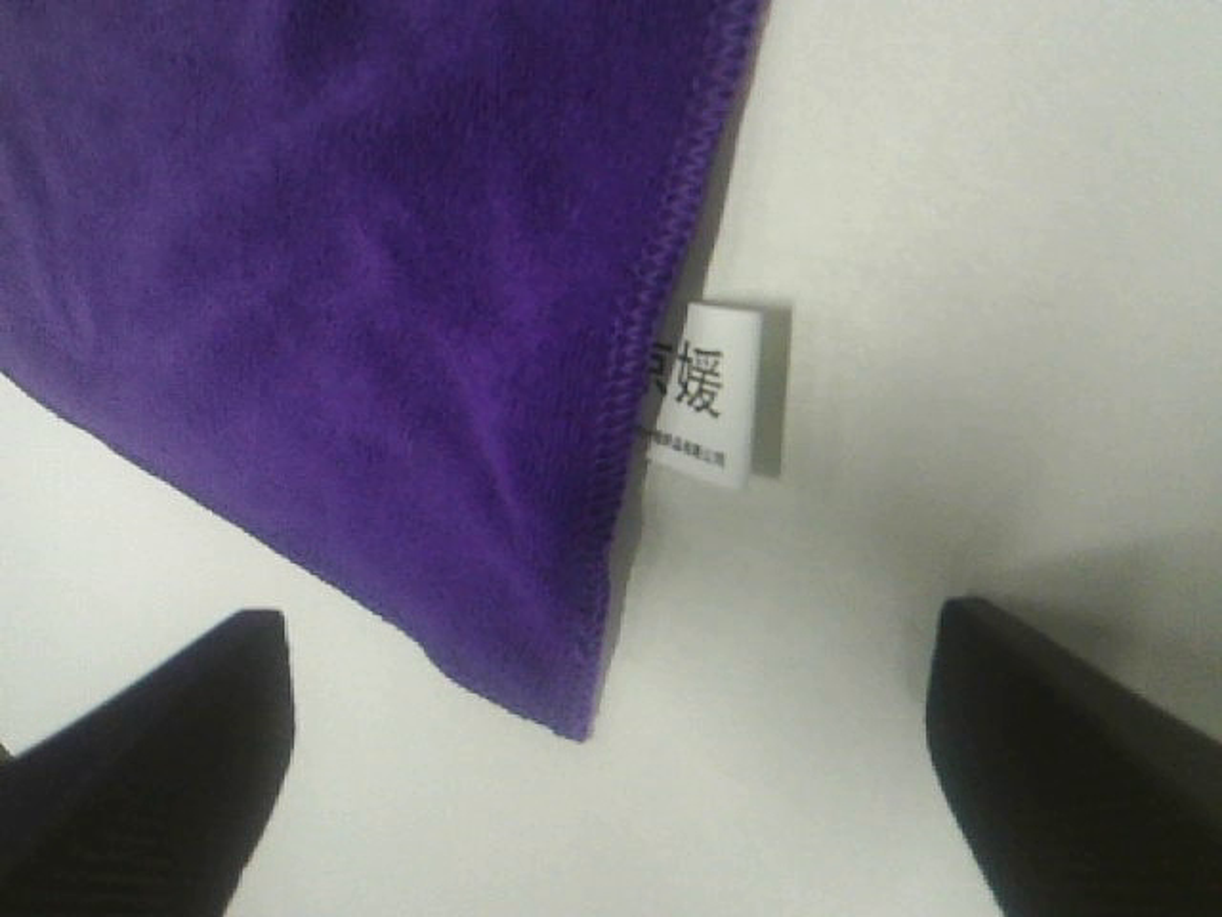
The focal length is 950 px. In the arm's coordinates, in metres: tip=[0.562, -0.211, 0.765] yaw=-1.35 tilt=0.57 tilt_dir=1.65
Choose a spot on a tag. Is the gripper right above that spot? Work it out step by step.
Tag: at (701, 363)
Spot straight below the gripper: (702, 596)
Gap right in the image ≈ 0.000 m
Gap up in the image ≈ 0.036 m
Image right, in the arm's axes = (cos(yaw), sin(yaw)) = (cos(-1.35), sin(-1.35)) = (0.219, -0.976)
Image up, in the arm's axes = (-sin(yaw), cos(yaw)) = (0.976, 0.219)
Move = gap right × image right + gap up × image up = 0.000 × (0.219, -0.976) + 0.036 × (0.976, 0.219) = (0.035, 0.008) m
New position = tip + move = (0.562, -0.211) + (0.035, 0.008) = (0.597, -0.203) m
Length of the move = √(0.035² + 0.008²) = 0.036 m
Lined up (within 0.02 m)? 0.036 ≥ 0.02, so no
